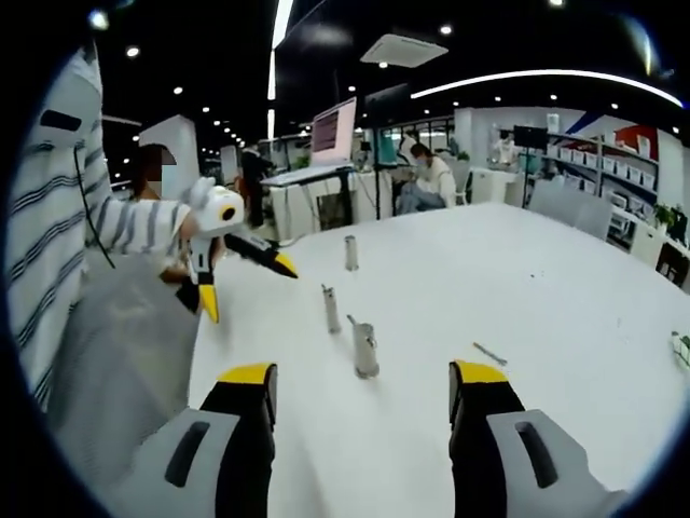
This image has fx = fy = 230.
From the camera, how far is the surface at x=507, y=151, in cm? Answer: 320.4 centimetres.
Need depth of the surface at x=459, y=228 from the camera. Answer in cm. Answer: 61.1 centimetres.
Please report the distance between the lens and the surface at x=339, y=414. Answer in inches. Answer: 7.2 inches.
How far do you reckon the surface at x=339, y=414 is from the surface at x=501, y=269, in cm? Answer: 39.2 centimetres.
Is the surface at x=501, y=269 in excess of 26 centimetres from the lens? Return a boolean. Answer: True
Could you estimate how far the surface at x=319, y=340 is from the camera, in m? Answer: 0.278 metres.
